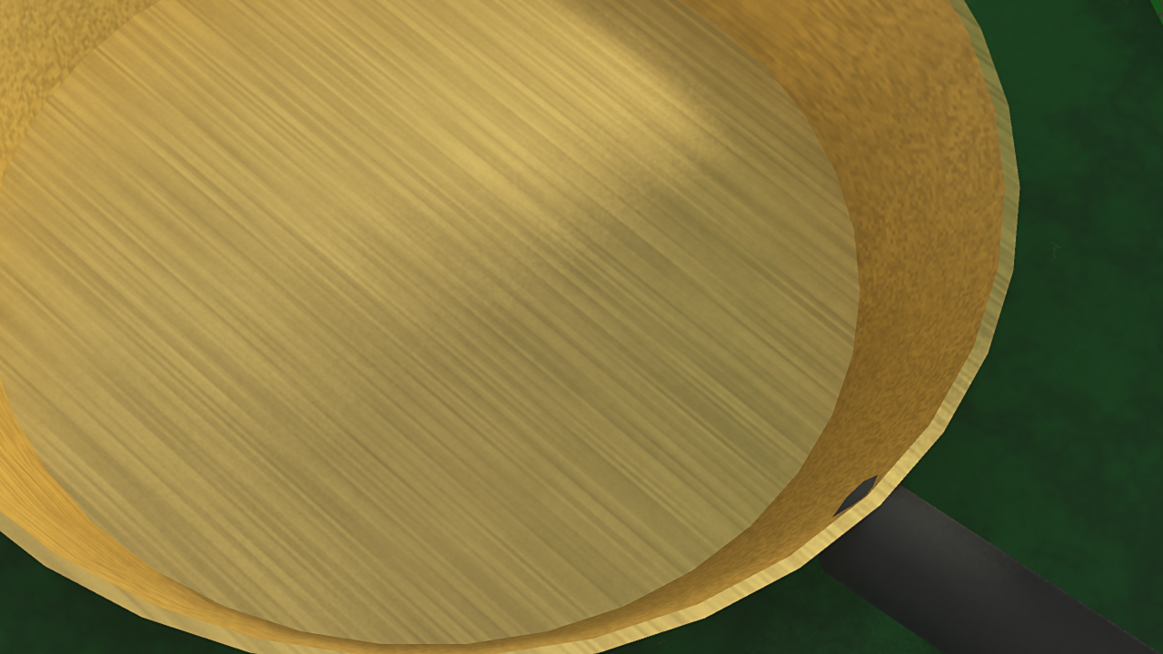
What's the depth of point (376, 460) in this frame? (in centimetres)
approx. 59 cm
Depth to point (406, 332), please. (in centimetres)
approx. 60 cm
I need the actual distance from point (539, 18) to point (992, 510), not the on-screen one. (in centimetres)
approx. 16 cm
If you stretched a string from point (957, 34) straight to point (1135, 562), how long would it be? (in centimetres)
approx. 12 cm
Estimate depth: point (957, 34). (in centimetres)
approx. 61 cm
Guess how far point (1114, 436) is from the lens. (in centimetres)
approx. 60 cm
